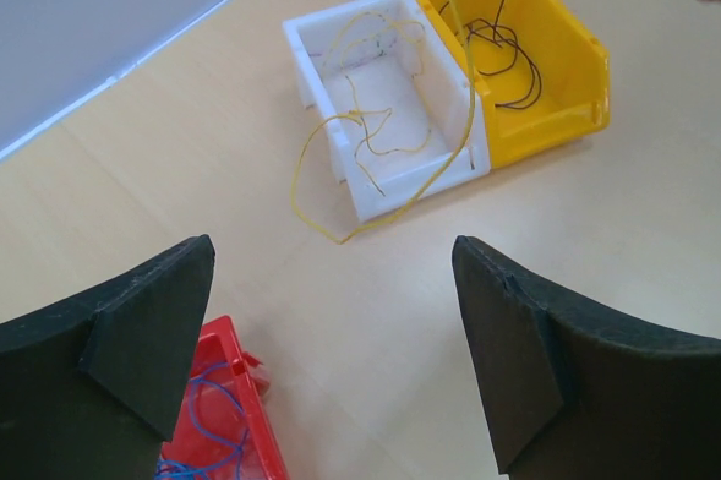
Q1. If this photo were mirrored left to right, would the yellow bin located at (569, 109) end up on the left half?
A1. yes

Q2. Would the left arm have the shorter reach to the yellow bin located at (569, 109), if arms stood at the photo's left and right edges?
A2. no

